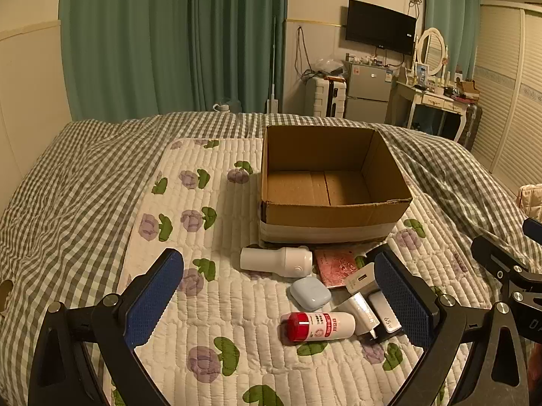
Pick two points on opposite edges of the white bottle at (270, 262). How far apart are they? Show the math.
Physical size ≈ 9.9 cm
Edge pixels: (239, 263), (312, 262)
Size in the image = √((312 − 239)² + (263 − 262)²) = 73 px
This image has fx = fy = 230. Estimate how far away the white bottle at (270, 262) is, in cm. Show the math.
Distance = focal length × physical size ÷ size in the image = 230 × 9.9 ÷ 73 = 31.2 cm
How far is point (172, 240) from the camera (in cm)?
32.5
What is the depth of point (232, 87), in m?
2.152
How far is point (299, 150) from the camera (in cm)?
44.8
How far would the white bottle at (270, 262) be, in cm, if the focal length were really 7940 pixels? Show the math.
Distance = focal length × physical size ÷ size in the image = 7940 × 9.9 ÷ 73 = 1076.8 cm
